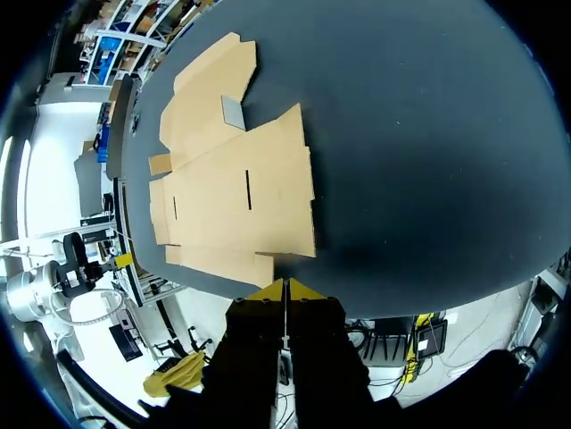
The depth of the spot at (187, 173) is 27.2 centimeters.
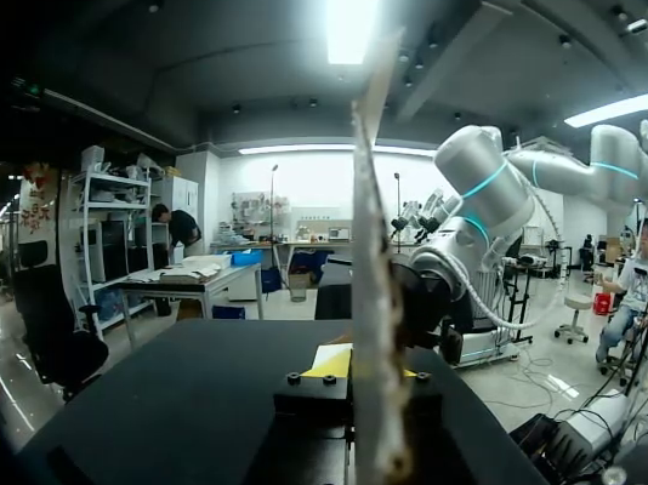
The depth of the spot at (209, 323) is 67.5 centimeters.
